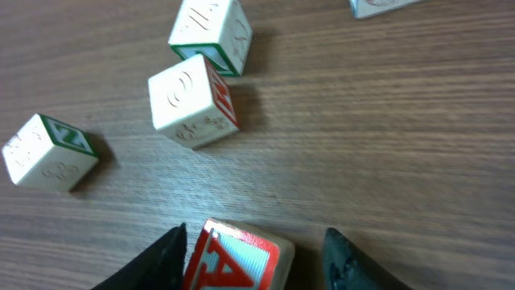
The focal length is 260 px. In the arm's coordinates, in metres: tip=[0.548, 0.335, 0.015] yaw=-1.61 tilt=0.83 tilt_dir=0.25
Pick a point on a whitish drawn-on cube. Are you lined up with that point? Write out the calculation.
Whitish drawn-on cube: at (51, 156)
Where the gripper would land, going straight down: (254, 240)
Offset right in the picture ≈ -0.115 m
Offset up in the picture ≈ 0.042 m
Picture right, in the arm's axes = (cos(yaw), sin(yaw)) = (cos(-1.61), sin(-1.61)) = (-0.039, -0.999)
Picture up, in the arm's axes = (-sin(yaw), cos(yaw)) = (0.999, -0.039)
Move = offset right × picture right + offset up × picture up = -0.115 × (-0.039, -0.999) + 0.042 × (0.999, -0.039) = (0.046, 0.113) m
Target = tip + move = (0.548, 0.335) + (0.046, 0.113) = (0.594, 0.448) m
Distance to move = √(0.046² + 0.113²) = 0.122 m
Lined up (within 0.02 m)? 0.122 ≥ 0.02, so no
